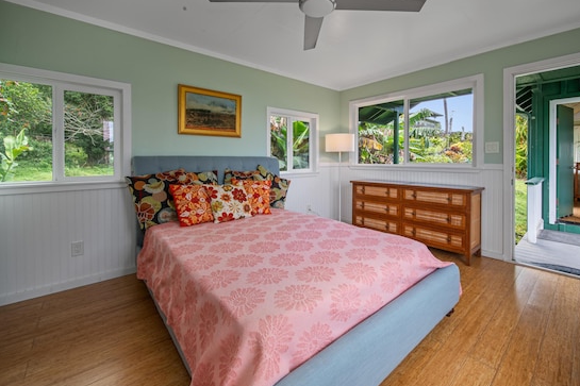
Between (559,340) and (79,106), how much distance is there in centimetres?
424

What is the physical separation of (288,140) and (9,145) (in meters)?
3.05

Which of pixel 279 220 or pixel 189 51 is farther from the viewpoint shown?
pixel 189 51

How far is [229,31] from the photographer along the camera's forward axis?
9.85 feet

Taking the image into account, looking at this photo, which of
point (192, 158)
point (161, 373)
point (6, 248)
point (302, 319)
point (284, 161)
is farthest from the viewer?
point (284, 161)

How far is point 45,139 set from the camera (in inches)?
105

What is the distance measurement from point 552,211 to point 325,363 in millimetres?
5646

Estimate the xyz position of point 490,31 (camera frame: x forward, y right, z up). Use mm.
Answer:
(2896, 2059, 1655)

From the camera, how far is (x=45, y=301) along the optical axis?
8.12ft

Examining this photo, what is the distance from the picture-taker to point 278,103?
4181 mm

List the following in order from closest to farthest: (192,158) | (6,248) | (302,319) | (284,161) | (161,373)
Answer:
(302,319) < (161,373) < (6,248) < (192,158) < (284,161)

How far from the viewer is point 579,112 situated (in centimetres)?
485

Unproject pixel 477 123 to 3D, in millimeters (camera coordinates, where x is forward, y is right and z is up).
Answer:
(3403, 2288, 838)

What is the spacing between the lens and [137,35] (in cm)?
302

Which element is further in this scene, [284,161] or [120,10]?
[284,161]

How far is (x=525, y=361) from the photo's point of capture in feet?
5.13

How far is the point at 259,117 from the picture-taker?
3960 mm

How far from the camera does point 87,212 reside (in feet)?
9.18

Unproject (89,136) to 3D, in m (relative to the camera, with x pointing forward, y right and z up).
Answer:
(2.89, -1.91, 0.53)

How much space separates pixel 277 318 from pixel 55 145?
9.04ft

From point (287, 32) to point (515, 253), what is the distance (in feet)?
12.7

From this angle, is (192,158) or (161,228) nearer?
(161,228)

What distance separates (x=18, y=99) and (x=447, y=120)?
458cm
